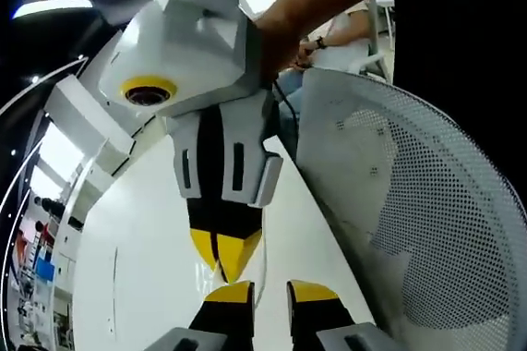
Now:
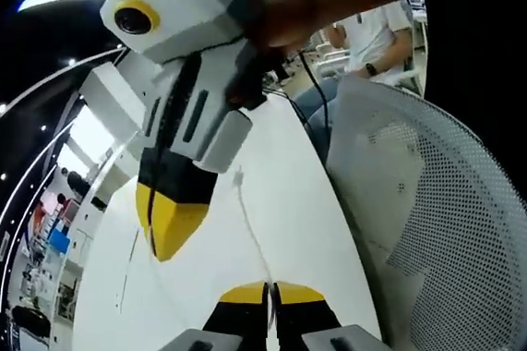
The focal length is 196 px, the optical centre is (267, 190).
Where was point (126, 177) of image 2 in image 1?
[99, 192]
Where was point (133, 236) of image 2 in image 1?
[113, 253]
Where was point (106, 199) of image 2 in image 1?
[82, 217]
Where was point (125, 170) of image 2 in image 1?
[97, 184]
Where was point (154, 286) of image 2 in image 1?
[143, 301]
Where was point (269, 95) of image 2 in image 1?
hidden
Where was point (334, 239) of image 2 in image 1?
[313, 230]
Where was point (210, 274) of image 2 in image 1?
[196, 281]
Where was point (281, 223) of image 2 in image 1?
hidden
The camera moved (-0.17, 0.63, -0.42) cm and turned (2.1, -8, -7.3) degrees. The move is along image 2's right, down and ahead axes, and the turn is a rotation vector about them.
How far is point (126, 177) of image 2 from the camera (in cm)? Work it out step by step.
Same point in image 1: (99, 192)
Lens distortion: too large to triangulate
Depth by eye ≈ 238.4 cm
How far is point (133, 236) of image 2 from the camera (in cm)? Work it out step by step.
Same point in image 1: (113, 253)
Lens distortion: too large to triangulate
Depth by eye ≈ 52.1 cm
